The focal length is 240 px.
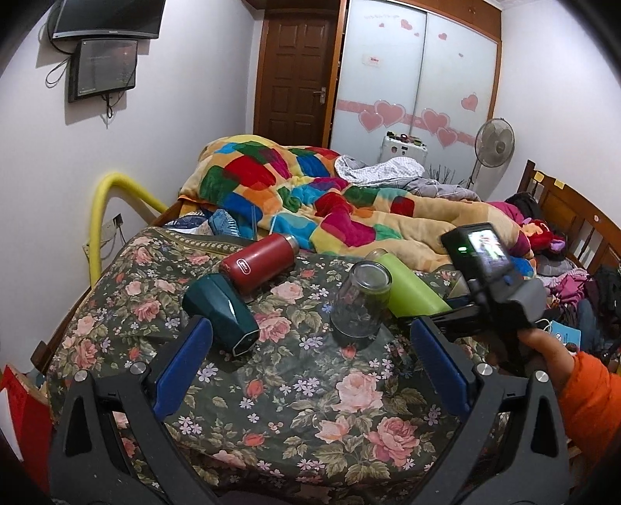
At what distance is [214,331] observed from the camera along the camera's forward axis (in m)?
0.24

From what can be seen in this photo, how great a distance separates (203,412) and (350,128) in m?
2.20

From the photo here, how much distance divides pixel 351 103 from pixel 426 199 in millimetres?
1524

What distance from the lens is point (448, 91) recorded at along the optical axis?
1.52 m

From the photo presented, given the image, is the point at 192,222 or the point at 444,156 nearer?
the point at 192,222

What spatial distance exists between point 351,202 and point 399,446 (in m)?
0.75

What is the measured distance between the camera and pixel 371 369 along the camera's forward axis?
26.3cm

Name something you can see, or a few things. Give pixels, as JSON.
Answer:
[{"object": "glass", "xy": [360, 299]}]

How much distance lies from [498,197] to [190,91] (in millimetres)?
2625

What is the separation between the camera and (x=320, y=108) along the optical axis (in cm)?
235.7

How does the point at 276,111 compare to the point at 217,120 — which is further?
the point at 276,111

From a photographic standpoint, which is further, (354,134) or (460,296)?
(354,134)

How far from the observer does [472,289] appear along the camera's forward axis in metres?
0.18

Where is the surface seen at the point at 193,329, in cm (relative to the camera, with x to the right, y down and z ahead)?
(-5.2, 3.6, 9.3)

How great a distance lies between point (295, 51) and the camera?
77.93 inches

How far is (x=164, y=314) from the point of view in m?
0.33

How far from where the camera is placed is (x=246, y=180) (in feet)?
2.31

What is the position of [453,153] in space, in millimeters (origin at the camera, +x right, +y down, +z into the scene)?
(1352, -915, 1834)
